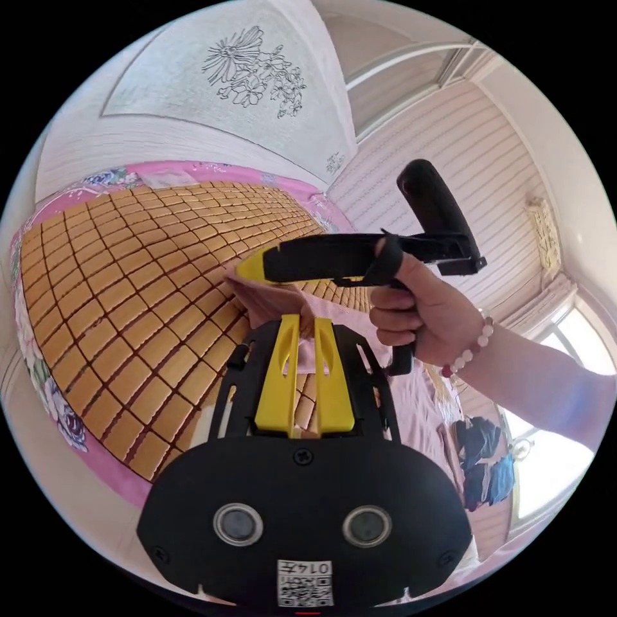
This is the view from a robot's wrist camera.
Q: Camera-to-point at [191, 434] range?
A: Around 0.112 metres.
Q: Judging from the image, how far is the point at [160, 232] from the point at [191, 434]?
A: Around 0.250 metres.
Q: What's the camera's distance to the point at [153, 286]?
A: Around 0.153 metres.
Q: Which is the closer of the two, the point at [191, 312] or the point at [163, 424]?
A: The point at [163, 424].
Q: Is the point at [362, 224] nearer the camera than the point at [312, 164] is?
A: No.
Q: Guess how far the point at [160, 232] is from the lens.
A: Around 0.183 metres.
